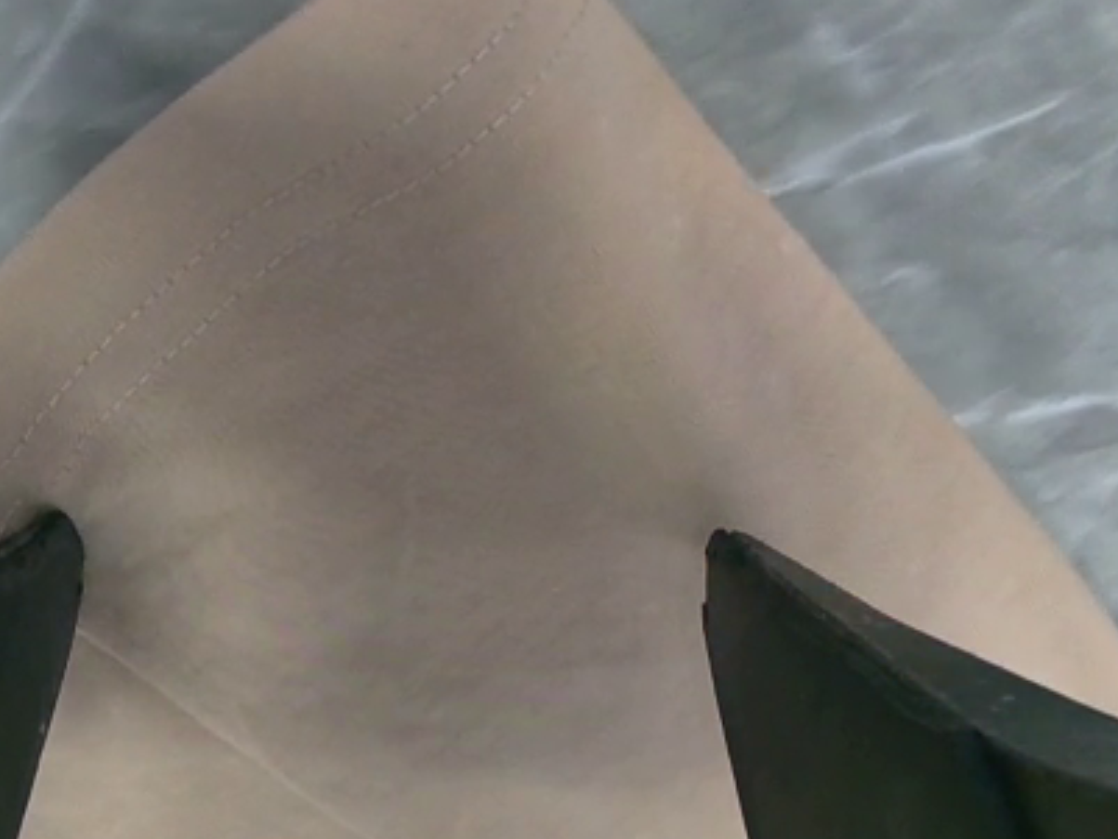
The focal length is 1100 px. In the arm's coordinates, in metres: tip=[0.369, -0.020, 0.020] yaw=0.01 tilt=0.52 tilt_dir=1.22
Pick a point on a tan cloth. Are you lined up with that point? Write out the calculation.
Tan cloth: at (400, 363)
Spot straight below the gripper: (379, 521)
Gap right in the picture ≈ 0.003 m
Gap up in the picture ≈ 0.024 m
Picture right, in the arm's axes = (cos(yaw), sin(yaw)) = (cos(0.01), sin(0.01)) = (1.000, 0.010)
Picture up, in the arm's axes = (-sin(yaw), cos(yaw)) = (-0.010, 1.000)
Move = gap right × picture right + gap up × picture up = 0.003 × (1.000, 0.010) + 0.024 × (-0.010, 1.000) = (0.003, 0.024) m
Target = tip + move = (0.369, -0.020) + (0.003, 0.024) = (0.372, 0.004) m
Length of the move = √(0.003² + 0.024²) = 0.024 m
Lined up (within 0.02 m)? 0.024 ≥ 0.02, so no
